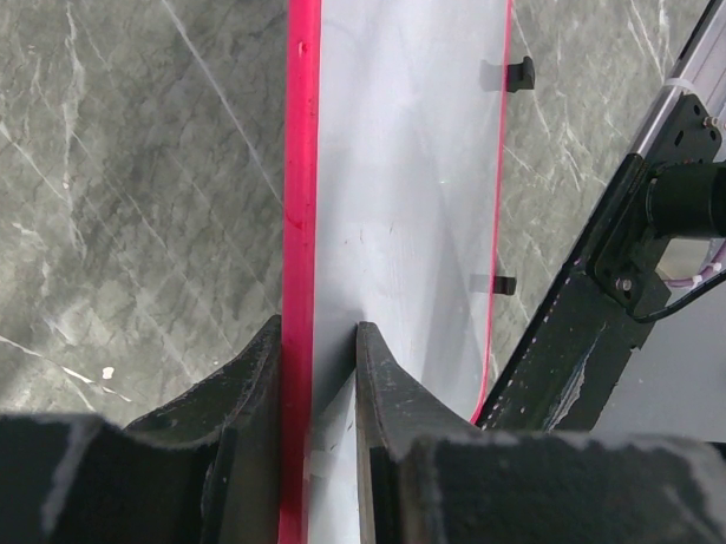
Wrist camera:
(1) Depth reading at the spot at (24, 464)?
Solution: About 3 cm.
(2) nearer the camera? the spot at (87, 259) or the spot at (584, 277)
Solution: The closer one is the spot at (87, 259).
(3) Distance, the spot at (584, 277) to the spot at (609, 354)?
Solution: Estimated: 8 cm.
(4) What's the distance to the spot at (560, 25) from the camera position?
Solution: I'd estimate 40 cm.
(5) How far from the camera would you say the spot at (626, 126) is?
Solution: 45 cm or so.
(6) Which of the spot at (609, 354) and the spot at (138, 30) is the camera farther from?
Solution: That would be the spot at (609, 354).
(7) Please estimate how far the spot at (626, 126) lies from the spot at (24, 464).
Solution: Around 51 cm.
